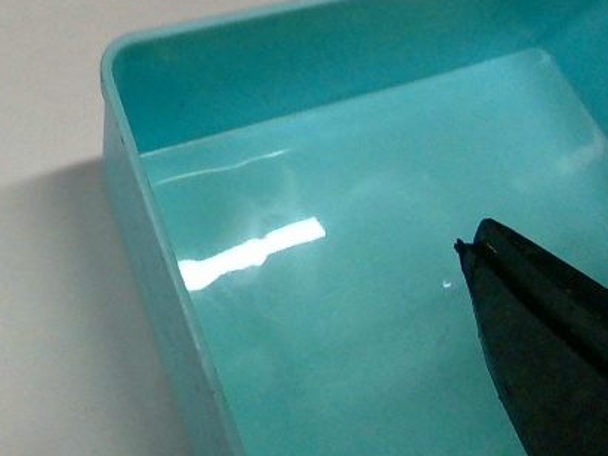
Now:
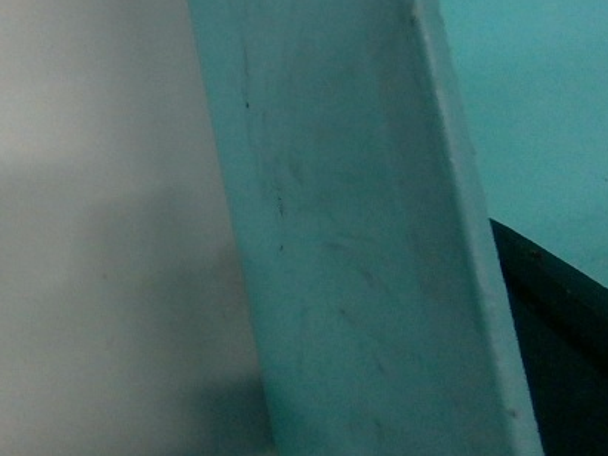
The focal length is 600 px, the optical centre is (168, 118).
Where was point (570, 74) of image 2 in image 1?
[372, 237]
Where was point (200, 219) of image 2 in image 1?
[155, 359]
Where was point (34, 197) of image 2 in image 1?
[59, 359]
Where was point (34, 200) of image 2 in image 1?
[60, 361]
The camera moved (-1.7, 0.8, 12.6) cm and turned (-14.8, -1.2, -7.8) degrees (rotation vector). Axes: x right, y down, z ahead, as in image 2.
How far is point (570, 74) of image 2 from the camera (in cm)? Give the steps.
Match in image 1: (372, 237)
Lens distortion: small
With the camera's turn undone = (372, 237) rotated by (14.8, 1.2, 7.8) degrees = (374, 108)
Parallax in x = 374 - 570 = -196 px
Pixels from centre = 374 - 168 = 206 px
Depth = (focal length * move right - pixels from centre * move ahead) / parallax = (600 * (-1.7) - 206 * 12.6) / (-196) = (-1020 - 2595.6) / (-196) = -3615.6 / (-196) = 18.4 cm
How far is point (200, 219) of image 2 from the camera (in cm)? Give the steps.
Match in image 1: (155, 359)
Lens distortion: small
With the camera's turn undone = (155, 359) rotated by (14.8, 1.2, 7.8) degrees = (148, 190)
Parallax in x = 148 - 200 = -52 px
Pixels from centre = 148 - 168 = -20 px
Depth = (focal length * move right - pixels from centre * move ahead) / parallax = (600 * (-1.7) - (-20) * 12.6) / (-52) = (-1020 - (-252)) / (-52) = -768 / (-52) = 14.8 cm
